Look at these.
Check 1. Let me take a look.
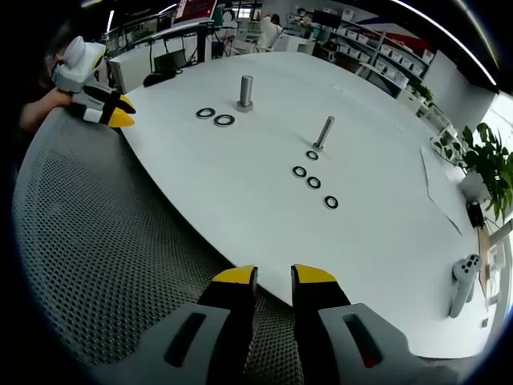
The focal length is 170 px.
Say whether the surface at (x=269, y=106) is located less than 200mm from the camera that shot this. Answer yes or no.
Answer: No
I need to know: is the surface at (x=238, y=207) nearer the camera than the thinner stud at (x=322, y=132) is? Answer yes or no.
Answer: Yes
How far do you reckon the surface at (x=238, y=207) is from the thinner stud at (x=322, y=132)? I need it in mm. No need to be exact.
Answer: 162mm
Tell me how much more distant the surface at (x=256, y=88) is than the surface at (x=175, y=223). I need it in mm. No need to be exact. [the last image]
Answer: 191mm
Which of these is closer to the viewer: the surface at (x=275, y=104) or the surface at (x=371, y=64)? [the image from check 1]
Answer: The surface at (x=275, y=104)
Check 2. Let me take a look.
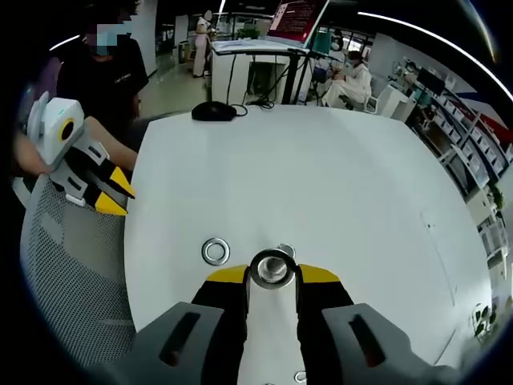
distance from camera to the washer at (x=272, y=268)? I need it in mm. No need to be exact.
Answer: 127mm
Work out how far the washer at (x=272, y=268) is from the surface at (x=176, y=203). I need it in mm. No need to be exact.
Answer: 179mm
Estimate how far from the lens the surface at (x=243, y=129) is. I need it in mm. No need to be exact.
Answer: 358mm
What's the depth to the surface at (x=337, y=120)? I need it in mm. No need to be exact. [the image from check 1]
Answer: 329mm
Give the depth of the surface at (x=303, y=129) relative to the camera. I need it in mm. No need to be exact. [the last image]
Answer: 390mm
